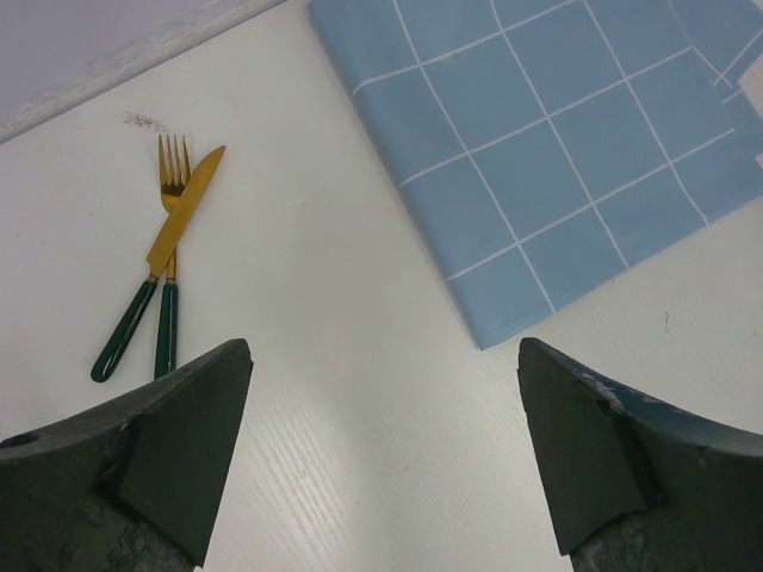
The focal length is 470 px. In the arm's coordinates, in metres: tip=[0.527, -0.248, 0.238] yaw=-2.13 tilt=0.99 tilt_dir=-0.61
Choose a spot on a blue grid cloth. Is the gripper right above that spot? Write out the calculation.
Blue grid cloth: pixel (557, 137)
Where the gripper would land: (360, 340)
Offset right in the picture: about 0.165 m
Offset up in the picture: about 0.169 m
Picture right, in the arm's axes = (cos(yaw), sin(yaw)) = (cos(-2.13), sin(-2.13)) = (-0.531, -0.848)
Picture up, in the arm's axes = (-sin(yaw), cos(yaw)) = (0.848, -0.531)
Move = offset right * picture right + offset up * picture up = 0.165 * (-0.531, -0.848) + 0.169 * (0.848, -0.531) = (0.056, -0.230) m
New position = tip + move = (0.527, -0.248) + (0.056, -0.230) = (0.583, -0.478) m
Length of the move = sqrt(0.056^2 + (-0.230)^2) = 0.237 m
Lined up (within 0.02 m)? 0.237 >= 0.02, so no
